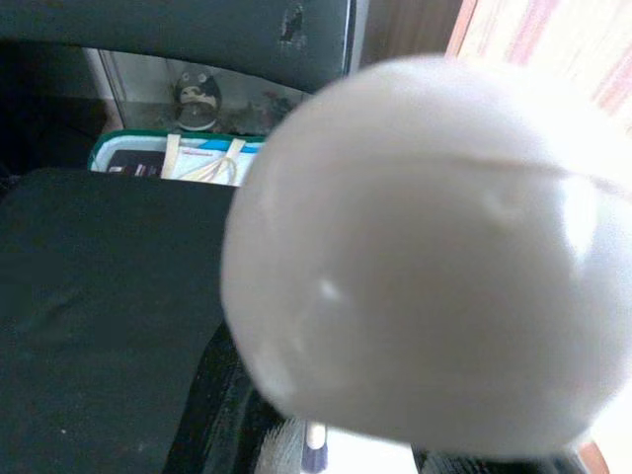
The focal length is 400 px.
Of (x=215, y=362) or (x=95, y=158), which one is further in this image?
(x=95, y=158)

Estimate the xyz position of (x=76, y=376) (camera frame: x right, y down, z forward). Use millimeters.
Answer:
(-213, 123, 342)

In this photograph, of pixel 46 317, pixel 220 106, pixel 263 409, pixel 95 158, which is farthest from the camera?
pixel 220 106

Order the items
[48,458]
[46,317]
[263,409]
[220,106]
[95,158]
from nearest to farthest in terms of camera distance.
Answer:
1. [263,409]
2. [48,458]
3. [46,317]
4. [95,158]
5. [220,106]

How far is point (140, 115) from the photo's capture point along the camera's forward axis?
2.898ft

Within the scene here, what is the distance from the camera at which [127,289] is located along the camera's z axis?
400 millimetres

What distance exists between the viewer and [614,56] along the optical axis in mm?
494

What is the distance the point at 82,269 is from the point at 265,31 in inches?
11.70

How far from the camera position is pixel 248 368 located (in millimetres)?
73

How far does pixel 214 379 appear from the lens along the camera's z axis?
0.065m

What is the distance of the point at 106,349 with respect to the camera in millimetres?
360

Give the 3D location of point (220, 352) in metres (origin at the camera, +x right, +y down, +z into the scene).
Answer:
(-0.017, 0.020, 0.067)

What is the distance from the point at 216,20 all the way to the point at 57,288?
0.976 ft

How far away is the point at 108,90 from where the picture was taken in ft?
2.733

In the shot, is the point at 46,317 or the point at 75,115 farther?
the point at 75,115

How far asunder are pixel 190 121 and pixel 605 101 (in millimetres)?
767

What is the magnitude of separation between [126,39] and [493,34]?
396 mm

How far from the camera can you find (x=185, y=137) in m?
0.822

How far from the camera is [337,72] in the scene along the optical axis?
347 millimetres

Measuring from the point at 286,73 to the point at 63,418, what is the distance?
13.53 inches

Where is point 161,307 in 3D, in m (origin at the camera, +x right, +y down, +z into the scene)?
(-0.158, 0.072, 0.391)

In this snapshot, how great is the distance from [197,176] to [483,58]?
1.762 feet

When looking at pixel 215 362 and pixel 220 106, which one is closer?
pixel 215 362
